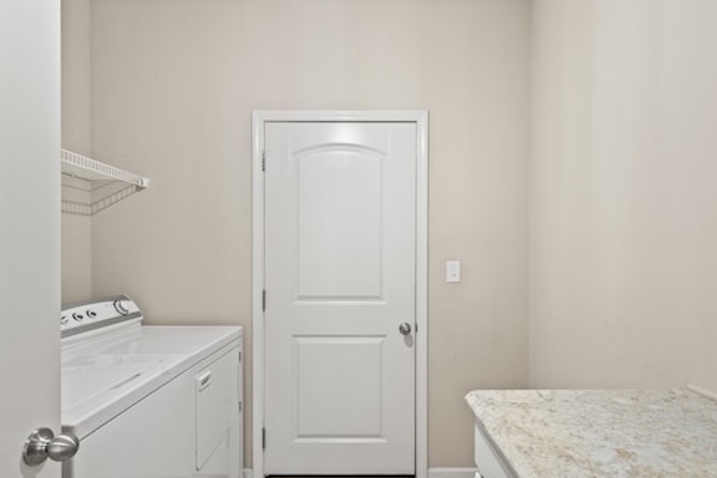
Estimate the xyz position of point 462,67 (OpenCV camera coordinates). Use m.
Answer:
(0.57, -0.93, 2.61)

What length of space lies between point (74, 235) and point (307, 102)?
138cm

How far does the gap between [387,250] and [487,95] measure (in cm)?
100

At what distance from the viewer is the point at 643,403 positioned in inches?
44.6

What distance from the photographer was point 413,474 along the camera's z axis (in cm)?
256

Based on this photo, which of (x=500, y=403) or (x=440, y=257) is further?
(x=440, y=257)

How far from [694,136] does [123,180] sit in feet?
7.62

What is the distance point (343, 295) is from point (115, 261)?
1234 mm

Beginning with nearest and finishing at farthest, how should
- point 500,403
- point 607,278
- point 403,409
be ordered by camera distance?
point 500,403, point 607,278, point 403,409

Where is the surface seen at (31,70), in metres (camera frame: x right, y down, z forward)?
(-0.50, -0.26, 0.76)

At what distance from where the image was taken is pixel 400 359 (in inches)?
102

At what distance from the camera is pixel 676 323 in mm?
1336

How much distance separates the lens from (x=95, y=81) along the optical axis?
262 centimetres

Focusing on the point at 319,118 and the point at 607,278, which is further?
the point at 319,118

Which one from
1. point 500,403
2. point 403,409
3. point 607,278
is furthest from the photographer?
point 403,409

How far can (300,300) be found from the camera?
2.61m

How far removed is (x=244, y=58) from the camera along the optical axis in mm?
2624

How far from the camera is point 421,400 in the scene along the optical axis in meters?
2.56

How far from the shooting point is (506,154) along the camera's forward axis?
2.60 m

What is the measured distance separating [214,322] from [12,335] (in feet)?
6.34

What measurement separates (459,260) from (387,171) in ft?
2.04

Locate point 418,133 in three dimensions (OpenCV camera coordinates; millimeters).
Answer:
(326, -568, 2599)

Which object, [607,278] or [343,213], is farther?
[343,213]
